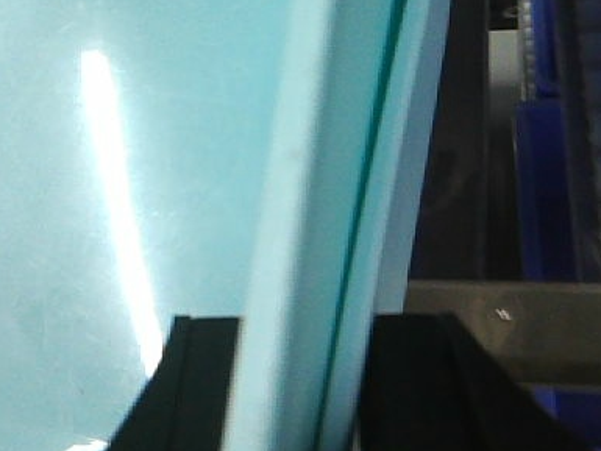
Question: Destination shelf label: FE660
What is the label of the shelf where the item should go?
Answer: FE660

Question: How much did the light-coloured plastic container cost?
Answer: Can't tell from the photo

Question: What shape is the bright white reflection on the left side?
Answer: A long, thin streak

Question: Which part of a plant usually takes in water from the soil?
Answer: The roots

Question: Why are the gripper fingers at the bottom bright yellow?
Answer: The gripper fingers at the bottom are actually black, not yellow.

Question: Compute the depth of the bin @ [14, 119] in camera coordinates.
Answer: 0.20 m

